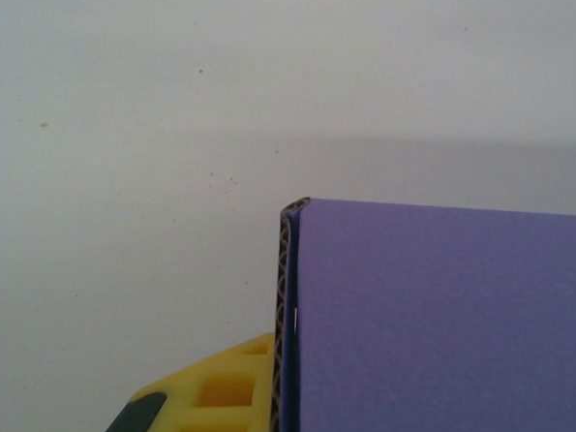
What is the depth value of the spot at pixel [116, 186]? The scene depth at the spot at pixel [116, 186] is 6.9 inches.
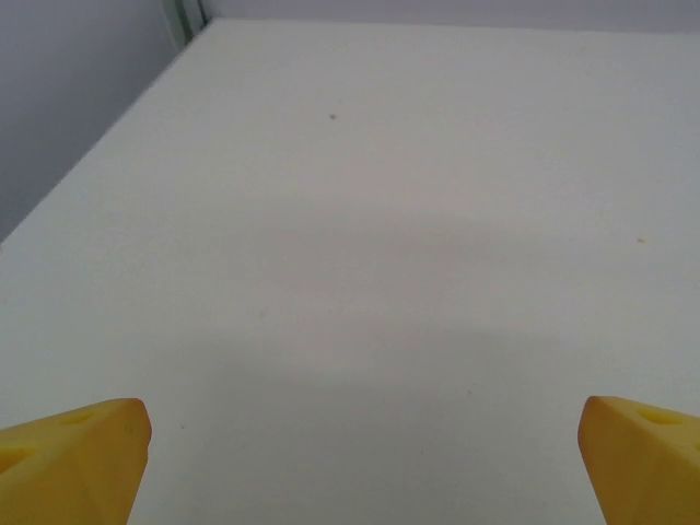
What is the depth value of the spot at pixel [538, 368]? The scene depth at the spot at pixel [538, 368] is 6.8 inches.
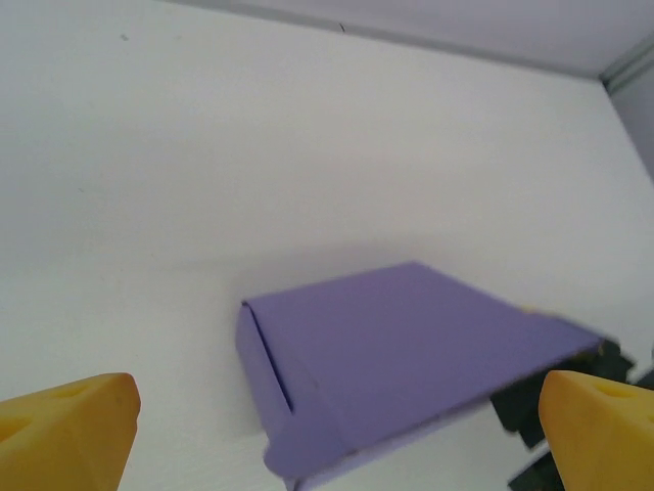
What is the depth value of the spot at pixel [246, 153]? The scene depth at the spot at pixel [246, 153] is 13.3 inches.
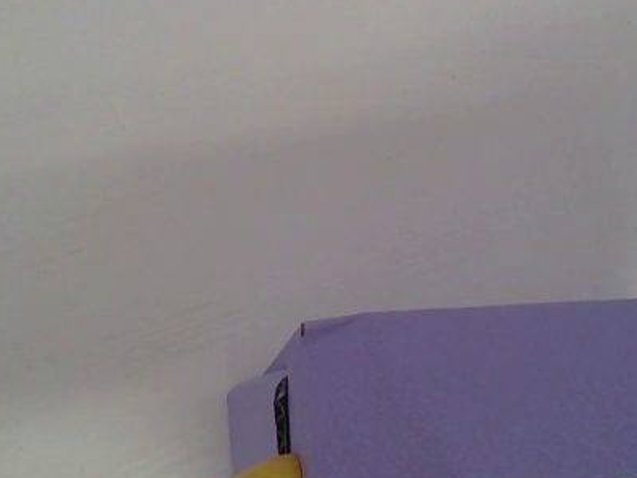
What is the depth value of the spot at pixel [446, 346]? The scene depth at the spot at pixel [446, 346] is 3.5 inches.
